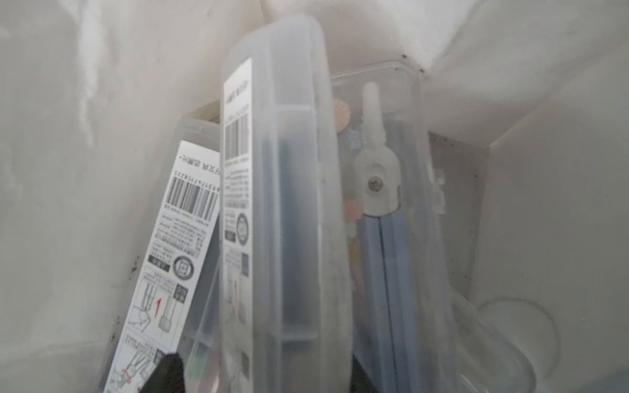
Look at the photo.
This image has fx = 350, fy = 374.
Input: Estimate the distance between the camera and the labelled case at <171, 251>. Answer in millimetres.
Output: around 113 mm
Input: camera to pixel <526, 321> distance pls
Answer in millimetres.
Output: around 148 mm
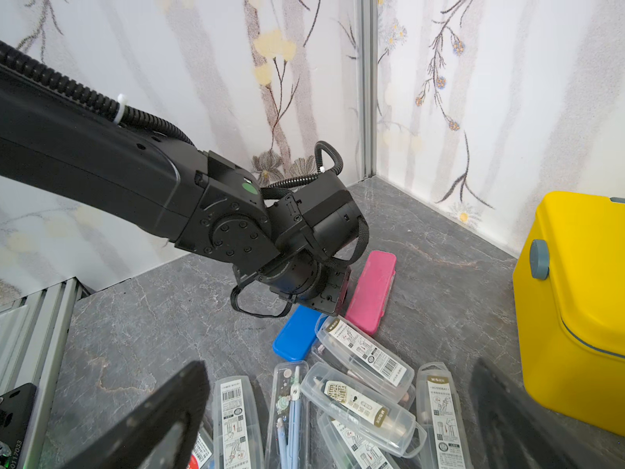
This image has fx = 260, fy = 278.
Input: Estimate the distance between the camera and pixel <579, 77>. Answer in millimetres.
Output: around 325 mm
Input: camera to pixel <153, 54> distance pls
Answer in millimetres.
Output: around 470 mm
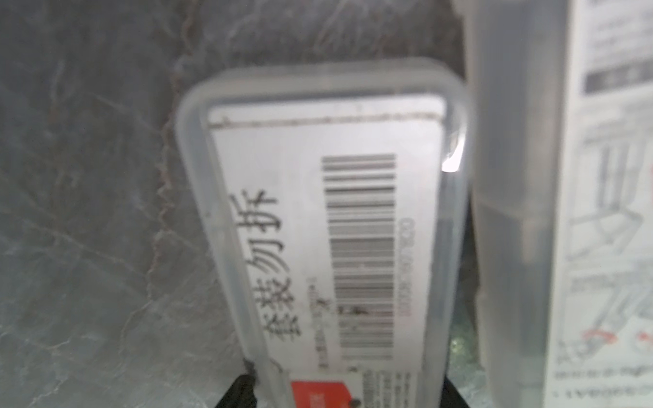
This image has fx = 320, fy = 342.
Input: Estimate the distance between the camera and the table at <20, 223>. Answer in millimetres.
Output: around 76 mm
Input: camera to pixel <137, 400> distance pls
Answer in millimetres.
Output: around 108 mm
